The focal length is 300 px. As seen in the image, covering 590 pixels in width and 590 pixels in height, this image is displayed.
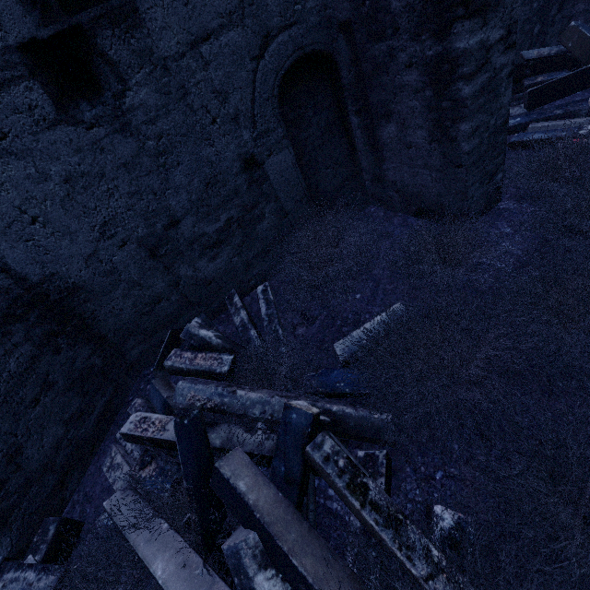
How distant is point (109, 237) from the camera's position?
9.16 feet

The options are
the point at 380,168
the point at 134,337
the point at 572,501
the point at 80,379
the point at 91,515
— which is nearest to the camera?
the point at 572,501

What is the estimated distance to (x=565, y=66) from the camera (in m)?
4.19

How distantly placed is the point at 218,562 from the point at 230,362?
128 cm

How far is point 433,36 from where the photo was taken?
2266mm

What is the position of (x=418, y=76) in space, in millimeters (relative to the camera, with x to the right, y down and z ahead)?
(1067, -1890, 2557)

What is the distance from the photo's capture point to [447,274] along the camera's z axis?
2.50m

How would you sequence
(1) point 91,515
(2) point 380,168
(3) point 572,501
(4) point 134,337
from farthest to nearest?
(2) point 380,168 → (4) point 134,337 → (1) point 91,515 → (3) point 572,501

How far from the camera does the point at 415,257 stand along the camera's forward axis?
2814mm

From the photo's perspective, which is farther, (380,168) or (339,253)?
(380,168)

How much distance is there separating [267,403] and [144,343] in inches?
78.3

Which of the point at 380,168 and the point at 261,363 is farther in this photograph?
the point at 380,168

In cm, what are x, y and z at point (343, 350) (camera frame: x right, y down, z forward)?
(41, 47, 249)

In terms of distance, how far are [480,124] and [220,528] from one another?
360 centimetres

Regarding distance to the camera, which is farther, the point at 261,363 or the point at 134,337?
the point at 134,337

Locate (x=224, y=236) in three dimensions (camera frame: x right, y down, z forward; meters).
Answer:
(-0.80, -0.67, 3.36)

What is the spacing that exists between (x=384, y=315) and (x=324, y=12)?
3.04m

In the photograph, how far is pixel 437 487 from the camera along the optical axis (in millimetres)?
1743

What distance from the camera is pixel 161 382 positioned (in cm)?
292

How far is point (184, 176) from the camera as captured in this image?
9.52 ft

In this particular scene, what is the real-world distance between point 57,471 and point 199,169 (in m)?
3.05

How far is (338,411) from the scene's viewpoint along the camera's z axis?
80.6 inches

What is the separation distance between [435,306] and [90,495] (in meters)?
3.35
